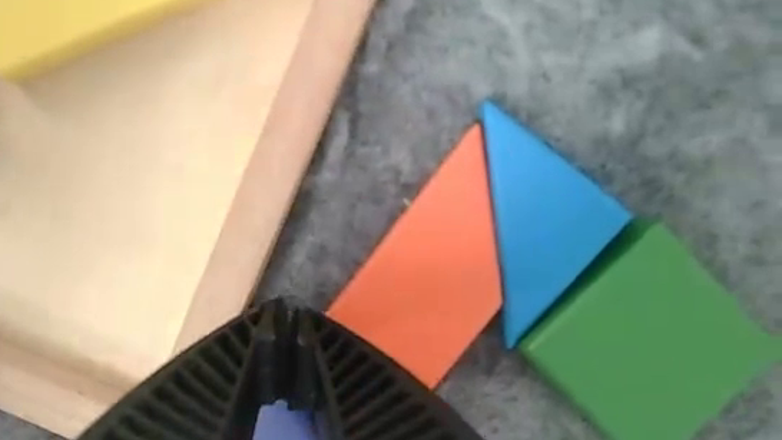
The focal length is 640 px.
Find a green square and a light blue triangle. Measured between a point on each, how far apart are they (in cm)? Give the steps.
Green square: at (646, 341), depth ≈ 12.1 cm
Light blue triangle: at (544, 220), depth ≈ 12.0 cm
Difference in the image plane ≈ 3.0 cm
Depth difference = 12.1 - 12.0 = 0.1 cm
Total distance = sqrt(difference in the image plane^2 + depth difference^2) = sqrt(3.0^2 + 0.1^2) = 3.0 cm
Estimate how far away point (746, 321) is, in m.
0.120
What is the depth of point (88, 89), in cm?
12.8
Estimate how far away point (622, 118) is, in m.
0.125
